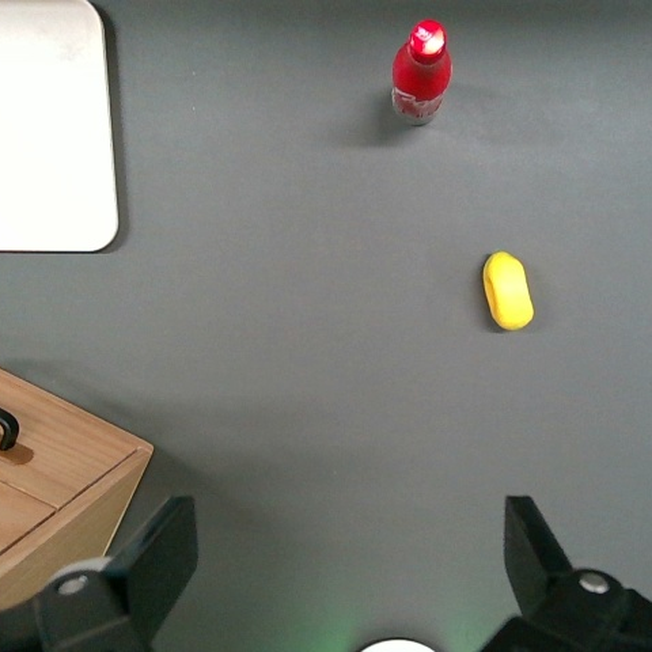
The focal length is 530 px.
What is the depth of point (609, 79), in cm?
55.0
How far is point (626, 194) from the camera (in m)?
0.570
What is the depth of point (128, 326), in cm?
59.8
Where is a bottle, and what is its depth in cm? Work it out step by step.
Pixel: (423, 64)
Endpoints: (392, 70), (449, 73)
Apparent size = sqrt((449 - 392)**2 + (73 - 70)**2) = 57 px
Real size ~ 4.6 cm
Distance = focal length * real size / apparent size = 530 * 4.6 / 57 = 42.8 cm
